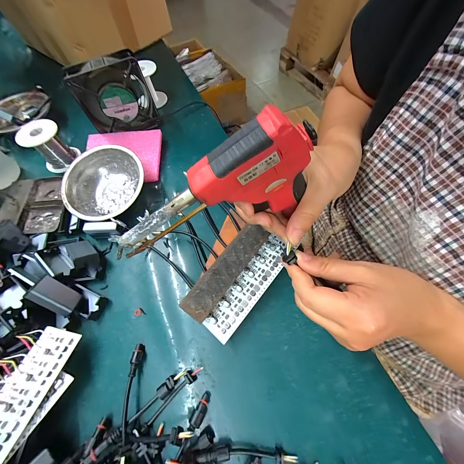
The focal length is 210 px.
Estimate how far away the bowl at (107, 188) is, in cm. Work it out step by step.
Edge pixels: (61, 182), (143, 182)
Real size ≈ 13.3 cm
Size in the image = 143 - 61 = 82 px
Depth = focal length · real size / size in the image = 210 · 13.3 / 82 = 34.1 cm
